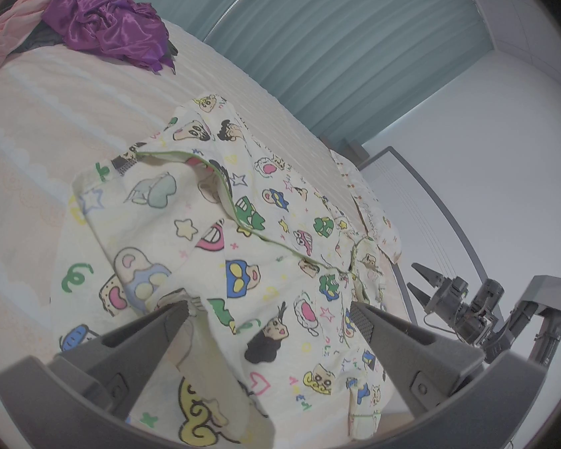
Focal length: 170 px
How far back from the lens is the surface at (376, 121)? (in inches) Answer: It's about 56.4 in away.
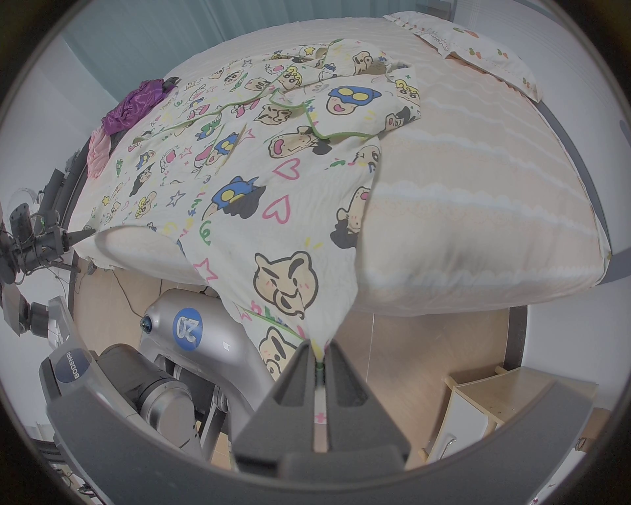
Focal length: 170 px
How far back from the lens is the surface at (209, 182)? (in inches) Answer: It's about 5.9 in away.
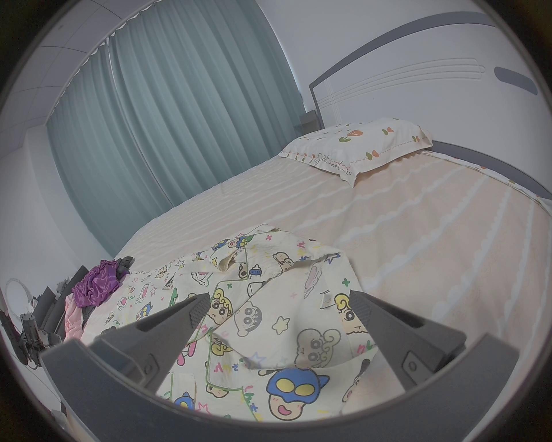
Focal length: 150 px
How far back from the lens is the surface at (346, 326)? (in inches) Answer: It's about 4.4 in away.
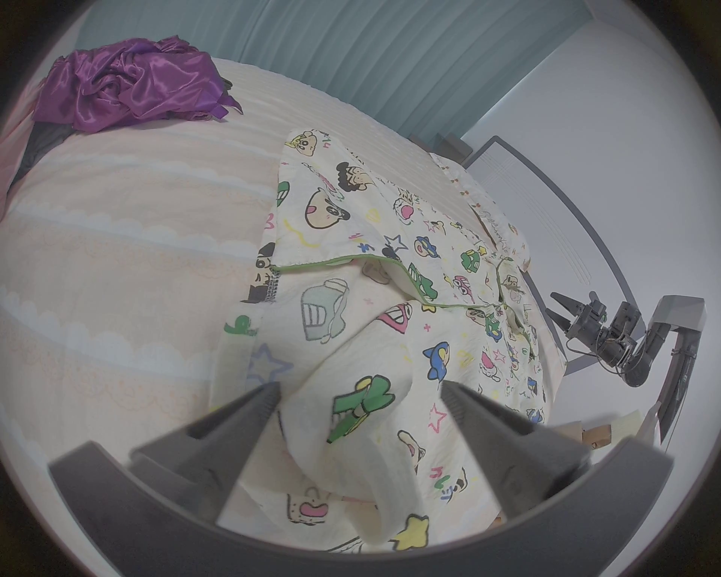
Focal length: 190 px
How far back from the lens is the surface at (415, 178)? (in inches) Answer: It's about 19.3 in away.
